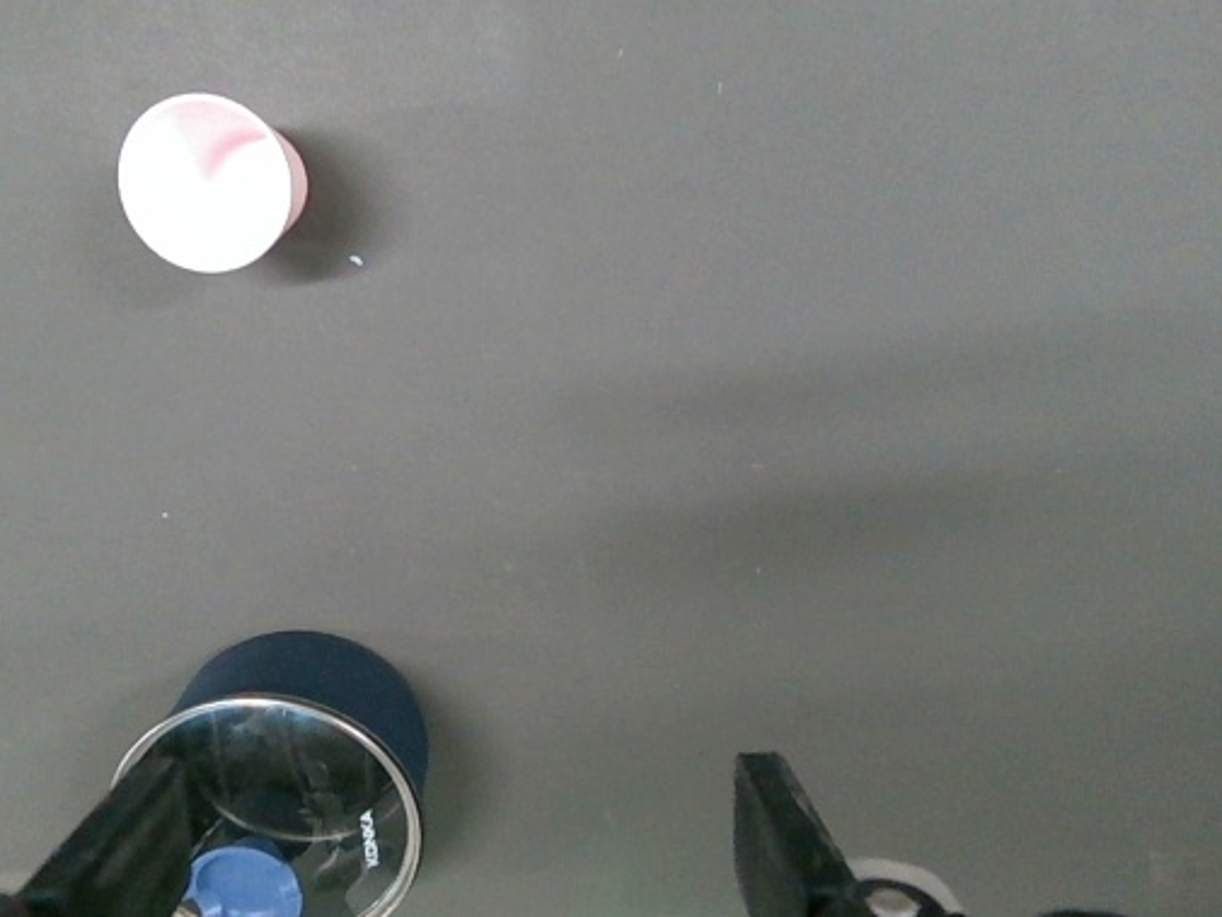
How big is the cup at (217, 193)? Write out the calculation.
Real span ≈ 7.7 cm
Edge pixels: (140, 116), (270, 246)
Span in pixels = √((270 − 140)² + (246 − 116)²) = 184 px
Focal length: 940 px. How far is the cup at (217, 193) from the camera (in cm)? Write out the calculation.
Distance = focal length × real span / span in pixels = 940 × 7.7 / 184 = 39.3 cm
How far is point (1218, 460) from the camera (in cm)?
53.4
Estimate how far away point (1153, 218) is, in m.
0.493
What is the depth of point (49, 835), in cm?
60.6
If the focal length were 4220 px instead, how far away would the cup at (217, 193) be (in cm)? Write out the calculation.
Distance = focal length × real span / span in pixels = 4220 × 7.7 / 184 = 176.6 cm
